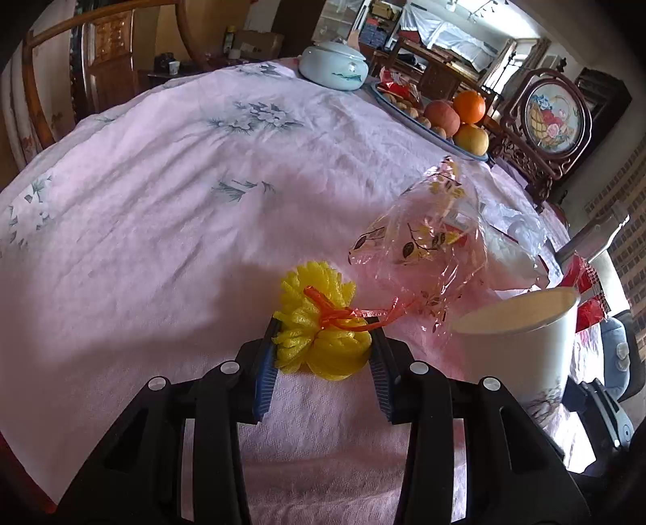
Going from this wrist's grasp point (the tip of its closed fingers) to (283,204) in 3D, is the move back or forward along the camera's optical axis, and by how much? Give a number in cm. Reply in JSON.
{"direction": "forward", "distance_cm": 4.3}

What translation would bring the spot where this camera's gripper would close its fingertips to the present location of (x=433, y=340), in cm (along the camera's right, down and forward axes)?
(7.4, 2.1, 1.9)

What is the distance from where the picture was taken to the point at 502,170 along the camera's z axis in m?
0.479

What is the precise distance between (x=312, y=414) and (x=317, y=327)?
0.156 feet

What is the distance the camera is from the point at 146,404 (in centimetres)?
5.0

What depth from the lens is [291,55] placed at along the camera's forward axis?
5.294 feet

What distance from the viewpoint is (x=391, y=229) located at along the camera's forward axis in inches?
5.11

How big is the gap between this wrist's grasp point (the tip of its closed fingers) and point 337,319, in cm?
3.3

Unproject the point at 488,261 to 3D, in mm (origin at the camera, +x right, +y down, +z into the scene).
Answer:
(120, 3, 153)

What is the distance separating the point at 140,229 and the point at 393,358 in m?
0.156

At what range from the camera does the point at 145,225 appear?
0.127 meters

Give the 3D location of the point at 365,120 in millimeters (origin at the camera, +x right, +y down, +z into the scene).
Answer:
(60, -200, 322)

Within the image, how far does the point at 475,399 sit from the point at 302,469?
8.1 cm

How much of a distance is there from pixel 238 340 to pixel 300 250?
68 millimetres

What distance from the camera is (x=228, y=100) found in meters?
0.241

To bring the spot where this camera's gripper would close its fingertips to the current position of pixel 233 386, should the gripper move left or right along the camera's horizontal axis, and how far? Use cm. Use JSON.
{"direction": "left", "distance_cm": 2.8}

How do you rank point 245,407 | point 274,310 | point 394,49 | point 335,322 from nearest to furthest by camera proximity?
point 245,407, point 335,322, point 274,310, point 394,49

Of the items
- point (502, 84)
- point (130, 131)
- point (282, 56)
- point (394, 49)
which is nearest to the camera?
point (130, 131)

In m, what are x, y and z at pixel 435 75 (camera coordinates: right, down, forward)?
(0.526, -0.859, 0.847)

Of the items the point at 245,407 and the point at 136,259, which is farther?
the point at 136,259

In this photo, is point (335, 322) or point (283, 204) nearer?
point (335, 322)

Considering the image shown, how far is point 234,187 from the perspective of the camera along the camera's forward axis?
0.551 feet

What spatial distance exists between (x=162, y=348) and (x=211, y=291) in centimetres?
4.1

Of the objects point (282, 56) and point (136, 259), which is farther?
point (282, 56)

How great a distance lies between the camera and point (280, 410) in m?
0.100

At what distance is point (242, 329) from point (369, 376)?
7.2 centimetres

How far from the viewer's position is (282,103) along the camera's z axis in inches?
10.90
